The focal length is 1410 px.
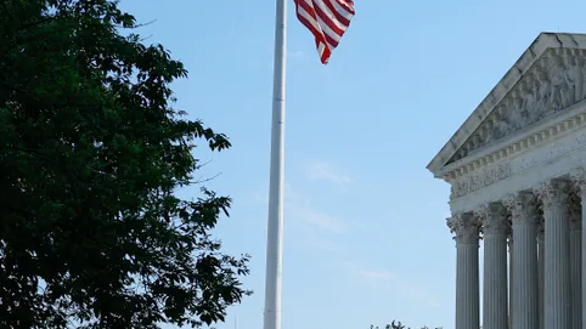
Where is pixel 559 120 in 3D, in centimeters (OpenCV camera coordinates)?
(1156, -189, 6069)

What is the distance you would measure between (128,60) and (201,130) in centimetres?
201

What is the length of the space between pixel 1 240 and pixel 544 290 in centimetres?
4533

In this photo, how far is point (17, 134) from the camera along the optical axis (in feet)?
67.4

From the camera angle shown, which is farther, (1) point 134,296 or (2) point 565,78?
(2) point 565,78

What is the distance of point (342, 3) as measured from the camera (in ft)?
125

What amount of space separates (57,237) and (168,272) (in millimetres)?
2569

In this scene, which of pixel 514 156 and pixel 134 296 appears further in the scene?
pixel 514 156

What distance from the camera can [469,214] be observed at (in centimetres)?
6984

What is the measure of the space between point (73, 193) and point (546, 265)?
1772 inches

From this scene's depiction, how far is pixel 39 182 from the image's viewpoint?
1998 cm

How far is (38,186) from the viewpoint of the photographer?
20.1m

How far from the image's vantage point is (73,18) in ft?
73.9

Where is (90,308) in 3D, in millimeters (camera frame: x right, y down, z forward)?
(-3178, 2275, 22357)

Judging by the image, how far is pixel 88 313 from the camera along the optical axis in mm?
22564

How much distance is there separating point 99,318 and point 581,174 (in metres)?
39.7

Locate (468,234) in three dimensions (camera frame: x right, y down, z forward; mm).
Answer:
(8858, 3557, 70848)

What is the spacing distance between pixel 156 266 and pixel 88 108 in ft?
10.1

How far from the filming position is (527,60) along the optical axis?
208ft

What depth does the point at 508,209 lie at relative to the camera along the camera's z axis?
218 ft
